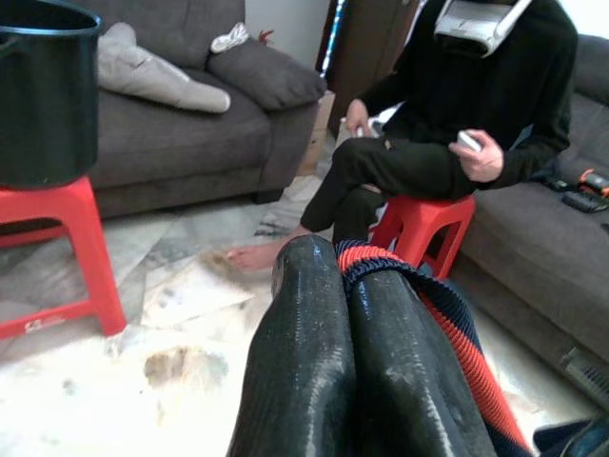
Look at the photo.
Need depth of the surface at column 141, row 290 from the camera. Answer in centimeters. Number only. 110.5
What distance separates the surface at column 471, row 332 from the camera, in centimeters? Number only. 8.8
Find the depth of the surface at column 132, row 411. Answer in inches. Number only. 33.3
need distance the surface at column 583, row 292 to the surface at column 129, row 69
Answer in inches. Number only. 55.5
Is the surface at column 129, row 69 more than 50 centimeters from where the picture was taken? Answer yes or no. Yes.
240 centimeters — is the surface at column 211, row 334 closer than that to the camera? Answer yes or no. Yes.
